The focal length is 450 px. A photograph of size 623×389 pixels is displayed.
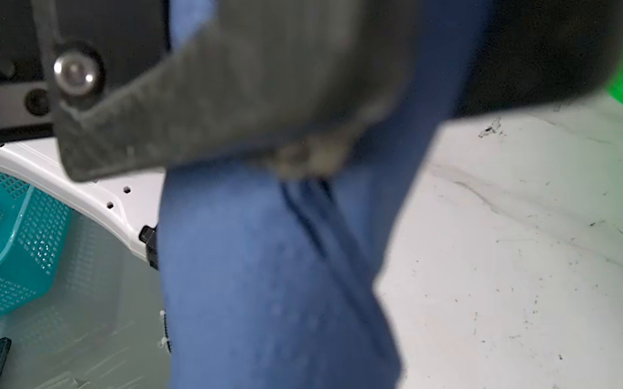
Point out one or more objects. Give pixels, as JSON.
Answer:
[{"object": "blue paper", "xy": [269, 335]}]

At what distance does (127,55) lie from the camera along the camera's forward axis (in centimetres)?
6.8

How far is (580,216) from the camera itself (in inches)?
15.62

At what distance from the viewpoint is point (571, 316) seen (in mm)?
358

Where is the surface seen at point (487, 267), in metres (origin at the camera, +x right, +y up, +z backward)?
(0.139, -0.054, -0.401)

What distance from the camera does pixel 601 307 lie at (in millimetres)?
354

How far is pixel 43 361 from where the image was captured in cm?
54.3

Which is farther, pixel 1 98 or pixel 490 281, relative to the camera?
pixel 490 281

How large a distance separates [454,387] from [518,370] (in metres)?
0.04

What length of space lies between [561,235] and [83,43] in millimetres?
403

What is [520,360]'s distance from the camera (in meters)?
0.35

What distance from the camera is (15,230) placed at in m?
0.55

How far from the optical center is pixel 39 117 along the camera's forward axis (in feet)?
0.29

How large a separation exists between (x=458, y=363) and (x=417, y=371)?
0.101 ft

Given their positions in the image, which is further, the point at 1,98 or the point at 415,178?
the point at 1,98

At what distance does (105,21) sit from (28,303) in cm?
70.8

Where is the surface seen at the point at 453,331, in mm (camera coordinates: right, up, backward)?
(106, -99, -381)

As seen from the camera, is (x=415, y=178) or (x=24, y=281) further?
(x=24, y=281)
